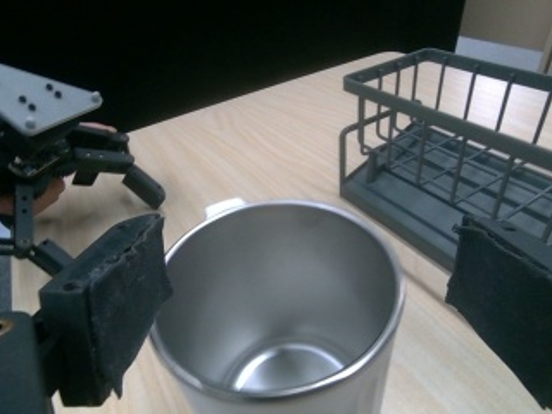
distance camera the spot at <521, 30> roughly 151.0cm
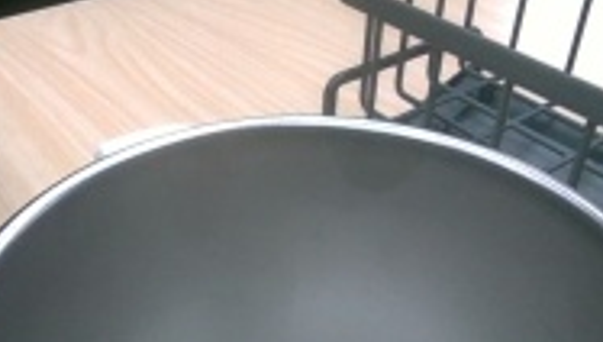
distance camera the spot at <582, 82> roughly 19.1cm
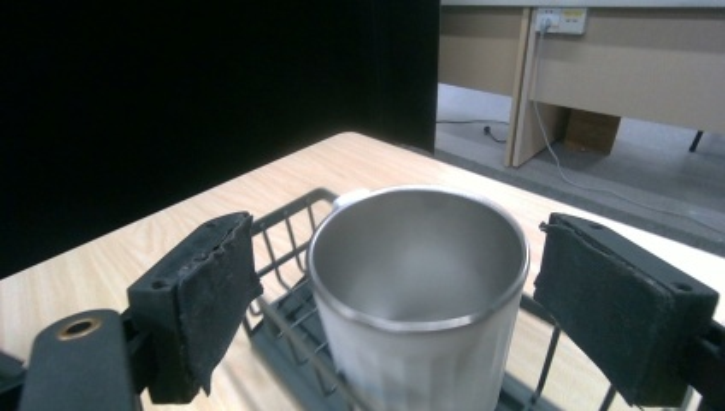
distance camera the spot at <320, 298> roughly 13.0cm
